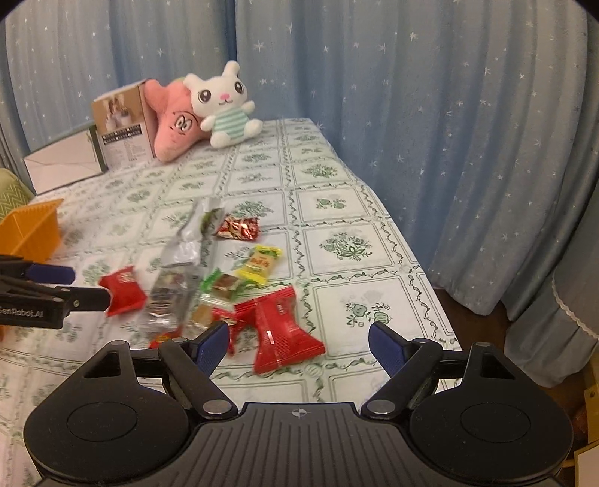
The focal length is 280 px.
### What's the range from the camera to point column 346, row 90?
~26.4in.

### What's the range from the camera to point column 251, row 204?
~14.3in.

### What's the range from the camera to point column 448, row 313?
~43.0in.

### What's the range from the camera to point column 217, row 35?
~20.8in.

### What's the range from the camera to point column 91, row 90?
~25.7in.

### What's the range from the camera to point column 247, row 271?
~10.2in.

